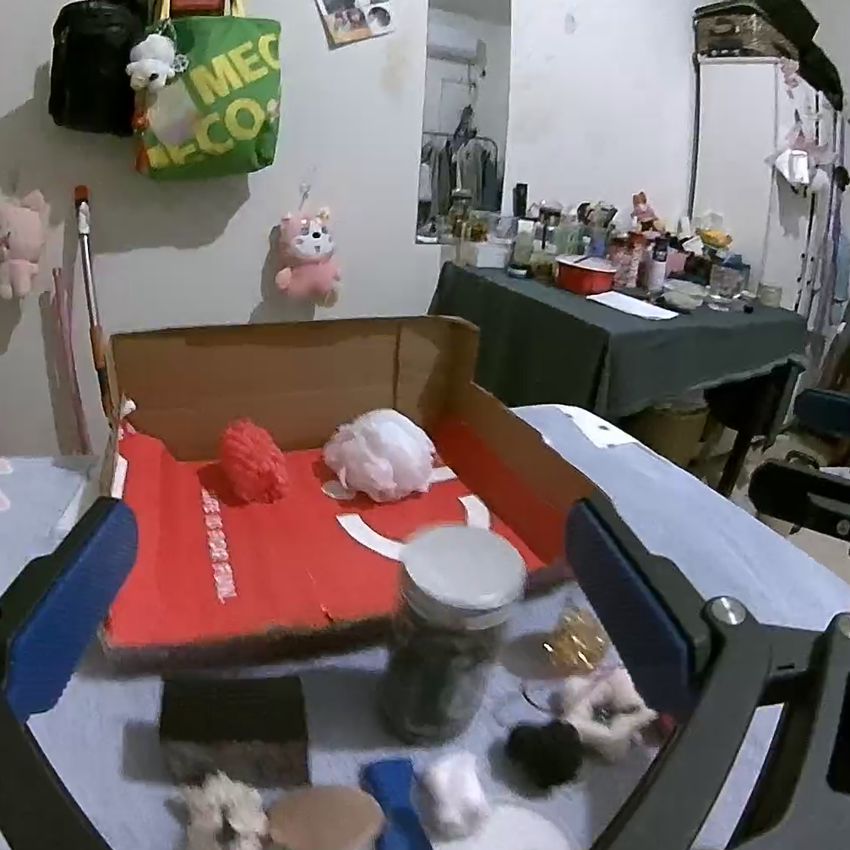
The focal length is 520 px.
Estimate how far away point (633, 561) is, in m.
0.079
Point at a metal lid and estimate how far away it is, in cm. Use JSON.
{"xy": [463, 576], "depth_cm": 20.6}
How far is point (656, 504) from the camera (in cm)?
44.8
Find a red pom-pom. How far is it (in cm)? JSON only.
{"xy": [252, 458], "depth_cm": 42.9}
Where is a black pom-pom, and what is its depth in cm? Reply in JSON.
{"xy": [547, 751], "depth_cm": 19.8}
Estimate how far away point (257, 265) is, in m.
1.344
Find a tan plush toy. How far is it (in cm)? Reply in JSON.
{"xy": [12, 221], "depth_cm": 101.4}
